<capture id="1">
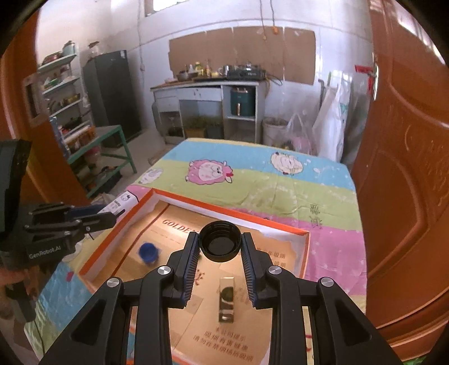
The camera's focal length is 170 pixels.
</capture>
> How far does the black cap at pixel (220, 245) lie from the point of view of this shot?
5.0 inches
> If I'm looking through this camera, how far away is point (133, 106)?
89.8 inches
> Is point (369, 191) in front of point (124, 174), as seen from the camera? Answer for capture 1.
yes
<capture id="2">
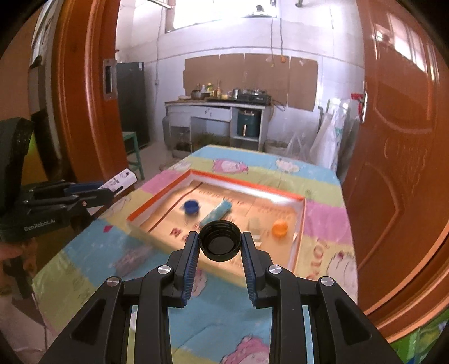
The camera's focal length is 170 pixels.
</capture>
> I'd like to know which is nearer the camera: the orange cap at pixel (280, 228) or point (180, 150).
the orange cap at pixel (280, 228)
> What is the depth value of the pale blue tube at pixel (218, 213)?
13.1 inches
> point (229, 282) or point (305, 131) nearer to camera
point (229, 282)
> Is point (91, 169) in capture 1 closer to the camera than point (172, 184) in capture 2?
no
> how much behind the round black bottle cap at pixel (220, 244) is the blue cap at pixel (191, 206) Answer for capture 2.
8.7 inches
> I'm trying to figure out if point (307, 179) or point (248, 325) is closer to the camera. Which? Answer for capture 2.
point (248, 325)
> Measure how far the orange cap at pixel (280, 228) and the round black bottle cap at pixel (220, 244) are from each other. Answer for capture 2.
8.1 inches
